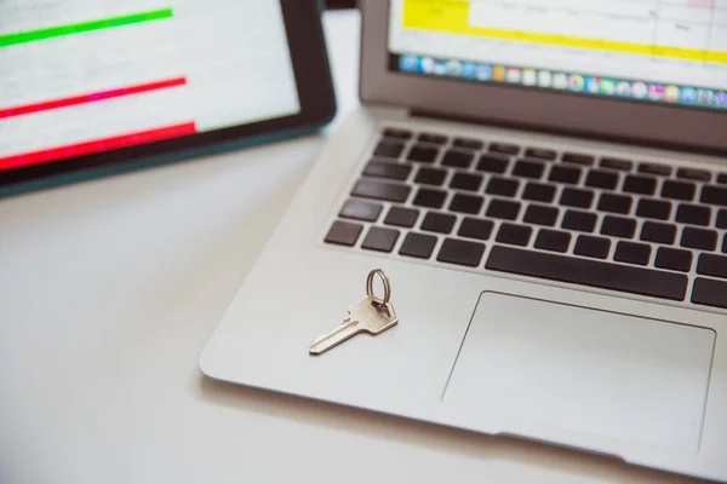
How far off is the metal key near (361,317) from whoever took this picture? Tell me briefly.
About 582 millimeters from the camera.
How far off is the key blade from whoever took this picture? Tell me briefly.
About 575 millimeters from the camera.
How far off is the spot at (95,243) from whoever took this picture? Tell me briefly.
About 656 millimeters from the camera.
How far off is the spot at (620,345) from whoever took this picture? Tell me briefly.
About 564 millimeters from the camera.
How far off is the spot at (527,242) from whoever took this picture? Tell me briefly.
About 619 millimeters from the camera.
